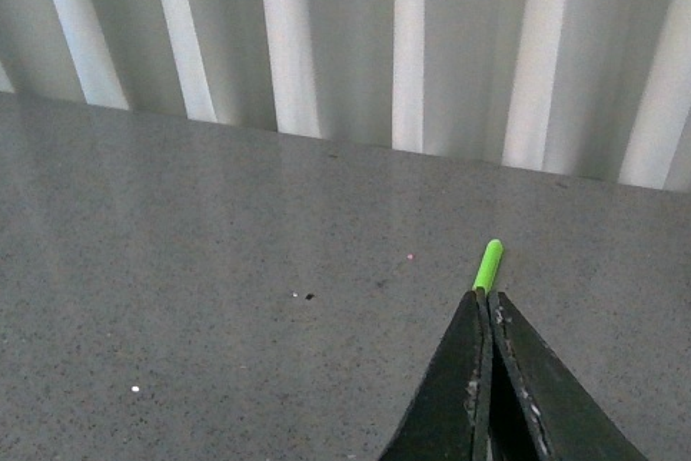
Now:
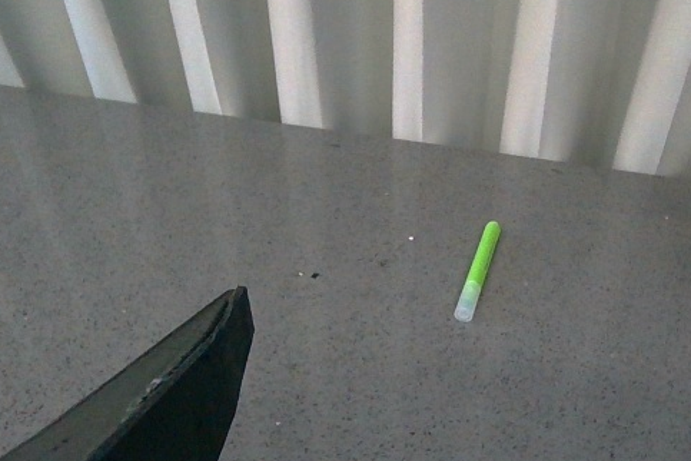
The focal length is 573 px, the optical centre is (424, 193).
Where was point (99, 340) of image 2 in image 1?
[81, 366]
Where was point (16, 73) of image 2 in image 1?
[6, 78]
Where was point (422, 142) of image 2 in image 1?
[422, 153]
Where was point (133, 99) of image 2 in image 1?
[126, 106]
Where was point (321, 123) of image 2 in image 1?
[318, 133]
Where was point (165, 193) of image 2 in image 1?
[155, 206]
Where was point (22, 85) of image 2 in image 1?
[11, 90]
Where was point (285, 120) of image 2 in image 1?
[281, 130]
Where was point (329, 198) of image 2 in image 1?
[326, 212]
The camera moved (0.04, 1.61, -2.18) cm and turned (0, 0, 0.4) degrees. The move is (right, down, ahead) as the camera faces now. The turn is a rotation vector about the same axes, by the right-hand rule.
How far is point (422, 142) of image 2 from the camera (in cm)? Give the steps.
Match in image 1: (422, 153)
Lens distortion: small
With the camera's turn undone = (422, 153) rotated by (0, 0, -0.4) degrees = (422, 153)
Parallax in y = 153 − 142 = 11 px
Pixels from centre = 153 − 193 = -40 px
Depth = (focal length × move down − pixels from centre × move ahead) / parallax = (573 × 1.61 − (-40) × (-2.18)) / 11 = (922.53 − 87.2) / 11 = 835.33 / 11 = 75.9 cm
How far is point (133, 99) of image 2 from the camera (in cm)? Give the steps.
Match in image 1: (126, 106)
Lens distortion: small
With the camera's turn undone = (126, 106) rotated by (0, 0, -0.4) degrees = (125, 108)
Parallax in y = 108 − 99 = 9 px, too small to triangulate
Estimated depth ≈ 83.7 cm
